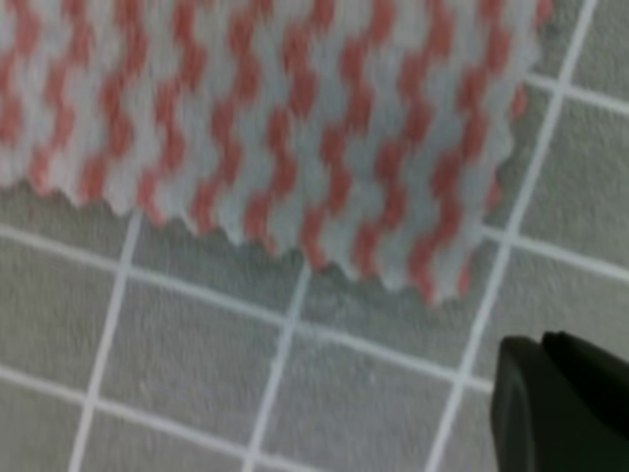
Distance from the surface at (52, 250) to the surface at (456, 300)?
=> about 12.1cm
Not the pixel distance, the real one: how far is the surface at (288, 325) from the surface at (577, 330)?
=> about 8.5cm
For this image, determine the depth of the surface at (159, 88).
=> about 17.0cm
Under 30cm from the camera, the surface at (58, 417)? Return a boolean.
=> true
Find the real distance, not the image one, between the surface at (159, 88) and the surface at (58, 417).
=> about 10.6cm
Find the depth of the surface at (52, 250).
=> about 18.0cm
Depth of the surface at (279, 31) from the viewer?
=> about 16.7cm
